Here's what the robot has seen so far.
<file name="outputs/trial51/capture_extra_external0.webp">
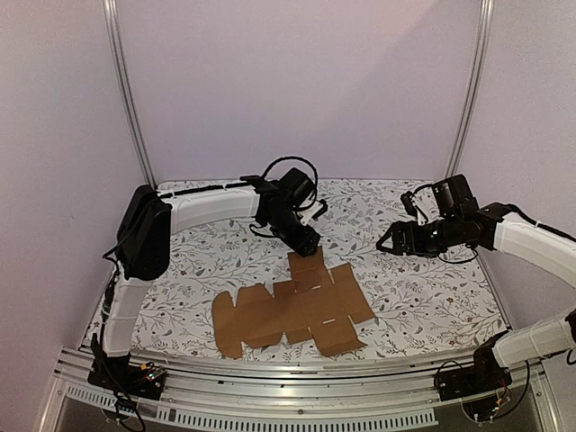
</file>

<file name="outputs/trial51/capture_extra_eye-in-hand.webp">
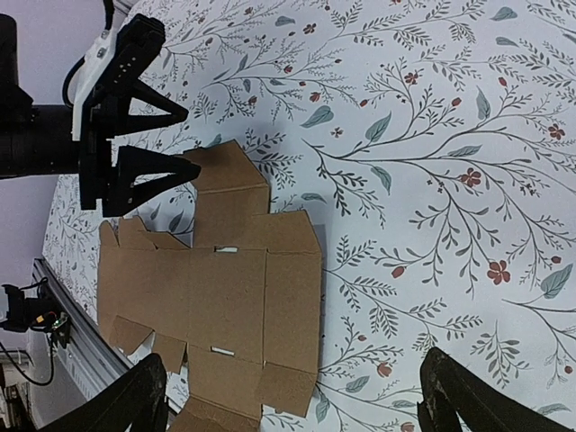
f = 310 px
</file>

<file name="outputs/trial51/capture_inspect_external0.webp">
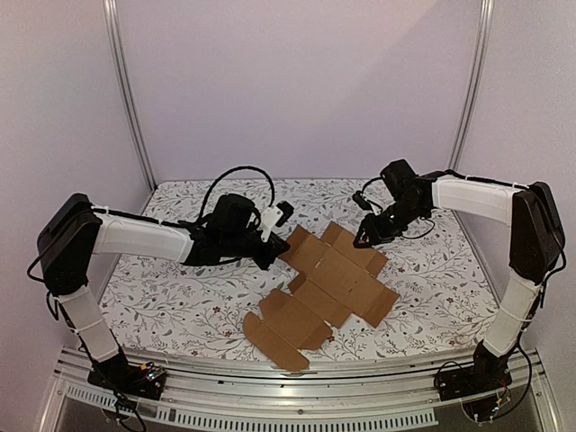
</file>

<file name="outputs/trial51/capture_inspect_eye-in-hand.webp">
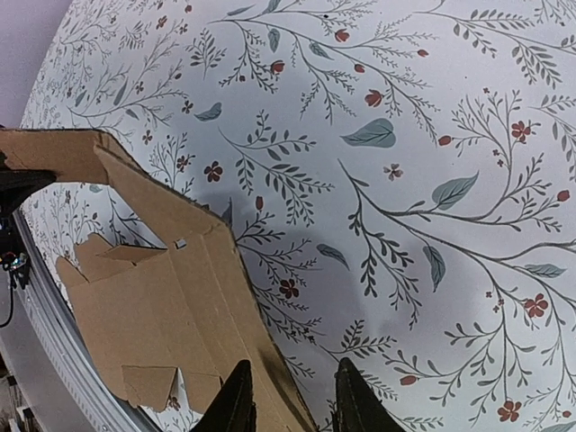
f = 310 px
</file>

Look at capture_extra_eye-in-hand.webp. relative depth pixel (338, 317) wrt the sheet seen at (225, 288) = -2.2 inches.
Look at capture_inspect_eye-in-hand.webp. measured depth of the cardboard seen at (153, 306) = 9.9 inches.
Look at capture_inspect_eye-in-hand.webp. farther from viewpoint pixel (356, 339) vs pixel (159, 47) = Pixel (159, 47).
